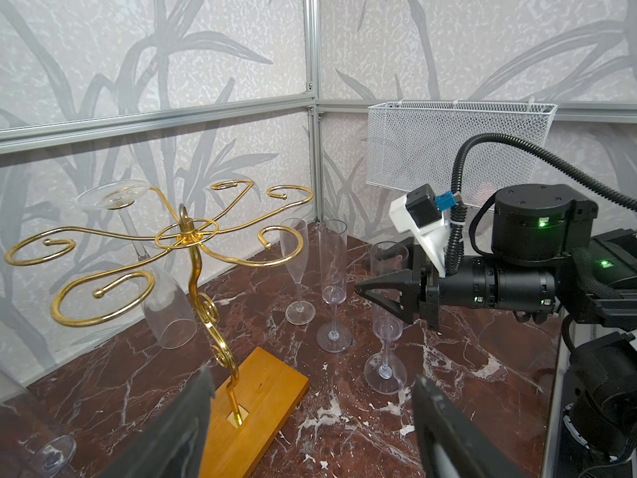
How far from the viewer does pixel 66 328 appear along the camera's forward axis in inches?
21.05

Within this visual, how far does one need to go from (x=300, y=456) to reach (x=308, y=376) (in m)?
0.117

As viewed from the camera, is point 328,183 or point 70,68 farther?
point 328,183

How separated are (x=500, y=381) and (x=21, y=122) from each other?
0.885 meters

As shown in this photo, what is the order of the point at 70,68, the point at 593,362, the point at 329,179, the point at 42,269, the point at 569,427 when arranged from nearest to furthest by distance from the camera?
the point at 593,362 < the point at 569,427 < the point at 70,68 < the point at 42,269 < the point at 329,179

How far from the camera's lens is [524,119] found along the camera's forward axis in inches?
20.53

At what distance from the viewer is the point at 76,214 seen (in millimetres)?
500

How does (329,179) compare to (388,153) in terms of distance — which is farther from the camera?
(329,179)

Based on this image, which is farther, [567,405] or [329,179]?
[329,179]

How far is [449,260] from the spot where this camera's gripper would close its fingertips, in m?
0.243

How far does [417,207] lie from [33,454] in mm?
457

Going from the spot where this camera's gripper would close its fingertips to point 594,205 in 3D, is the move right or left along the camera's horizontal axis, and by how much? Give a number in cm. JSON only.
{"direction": "right", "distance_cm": 24.6}

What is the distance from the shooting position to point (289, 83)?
31.01 inches

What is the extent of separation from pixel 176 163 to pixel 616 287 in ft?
2.399

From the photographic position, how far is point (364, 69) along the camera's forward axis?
0.732m

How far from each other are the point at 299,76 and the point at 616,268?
31.86 inches

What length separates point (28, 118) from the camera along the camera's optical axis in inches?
16.53

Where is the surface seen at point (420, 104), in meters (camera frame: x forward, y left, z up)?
(0.642, -0.240, 0.298)

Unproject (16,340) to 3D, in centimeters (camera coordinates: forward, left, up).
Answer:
(48.2, 56.4, -17.7)

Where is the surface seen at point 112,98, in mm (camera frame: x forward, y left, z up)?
(493, 391, 247)

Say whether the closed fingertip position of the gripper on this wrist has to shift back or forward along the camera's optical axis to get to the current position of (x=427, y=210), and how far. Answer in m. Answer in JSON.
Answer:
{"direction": "forward", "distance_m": 0.185}

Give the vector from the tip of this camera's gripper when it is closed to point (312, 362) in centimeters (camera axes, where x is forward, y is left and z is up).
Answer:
(41.1, 0.8, -16.7)

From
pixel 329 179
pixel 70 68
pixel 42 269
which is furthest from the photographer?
pixel 329 179

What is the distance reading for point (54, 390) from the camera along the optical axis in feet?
1.535

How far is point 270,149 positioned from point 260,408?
0.635 m

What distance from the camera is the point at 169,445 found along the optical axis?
69 mm

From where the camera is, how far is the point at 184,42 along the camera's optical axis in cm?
55.6
